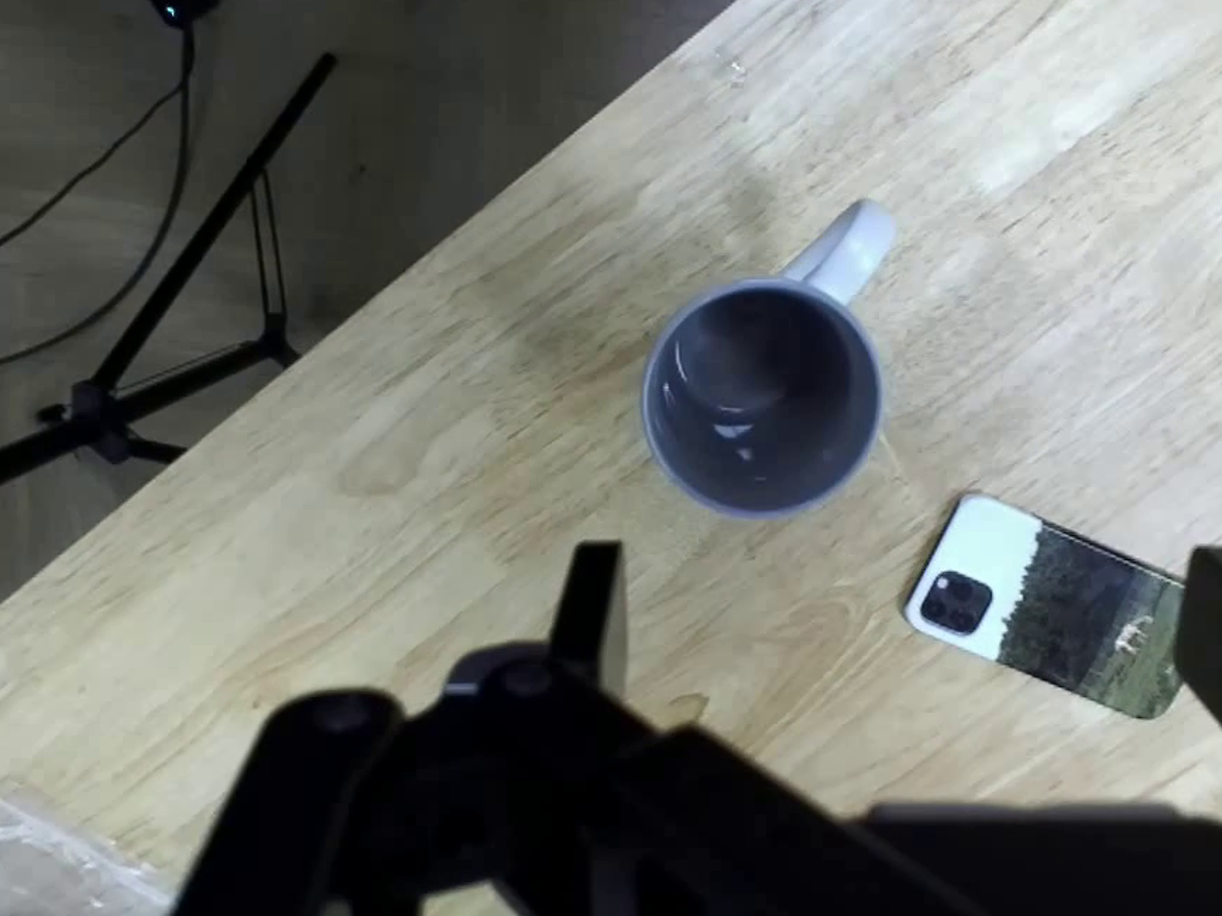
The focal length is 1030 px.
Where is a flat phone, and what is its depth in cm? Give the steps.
Location: (1056, 607)
Edges: (1029, 675), (1087, 537)
Size in the image = √((1087 - 1029)² + (675 - 537)²) = 150 px
Actual size ≈ 7.5 cm
Distance = focal length × actual size / size in the image = 1030 × 7.5 / 150 = 51.5 cm
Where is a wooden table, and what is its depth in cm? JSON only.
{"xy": [1163, 367], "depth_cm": 49.1}
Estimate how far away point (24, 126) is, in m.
1.087
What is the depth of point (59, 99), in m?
1.081
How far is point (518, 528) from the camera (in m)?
0.497
